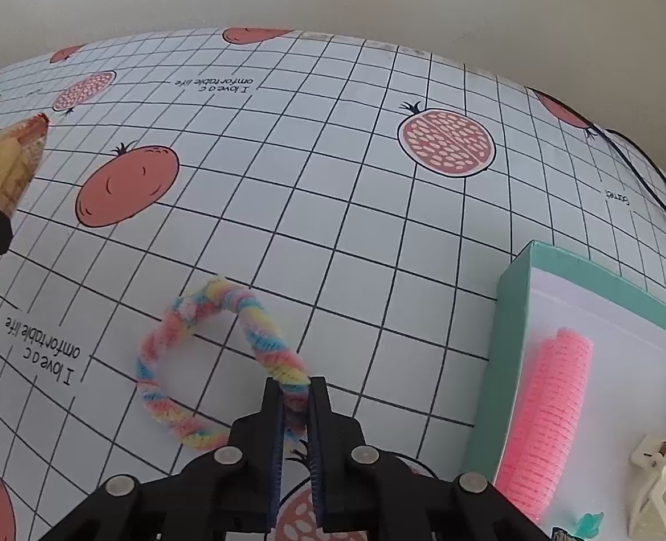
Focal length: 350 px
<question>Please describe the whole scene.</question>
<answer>A white covering with black grid lines, red fruit drawings and printed words is spread out beneath a black gripper. The gripper's jaws are closed on a soft striped loop in pink, yellow and blue. To the right is a box with a green-blue rim and a pale inside, holding bright pink ridged items and a few smaller things.</answer>
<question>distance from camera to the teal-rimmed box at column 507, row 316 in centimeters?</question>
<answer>approx. 13.2 cm</answer>
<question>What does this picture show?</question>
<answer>A black gripper is holding a fuzzy multicoloured pastel loop above a white grid-patterned surface printed with red fruit, next to an open box.</answer>
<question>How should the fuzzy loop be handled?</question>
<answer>Gently, without pulling or stretching it.</answer>
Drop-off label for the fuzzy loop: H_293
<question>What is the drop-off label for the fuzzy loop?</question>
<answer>The drop-off label for the fuzzy loop is H_293.</answer>
